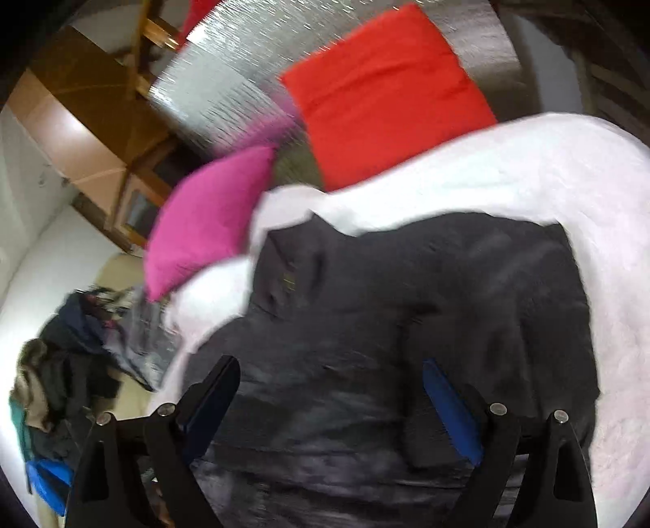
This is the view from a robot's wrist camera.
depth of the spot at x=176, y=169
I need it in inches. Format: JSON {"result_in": 26.1}
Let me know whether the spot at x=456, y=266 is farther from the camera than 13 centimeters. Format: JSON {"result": true}
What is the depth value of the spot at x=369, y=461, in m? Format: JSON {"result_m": 0.128}
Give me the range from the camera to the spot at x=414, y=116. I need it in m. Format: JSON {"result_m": 0.359}
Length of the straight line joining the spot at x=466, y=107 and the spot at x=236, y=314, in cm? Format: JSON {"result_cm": 57.7}
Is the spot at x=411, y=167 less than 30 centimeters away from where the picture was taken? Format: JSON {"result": false}
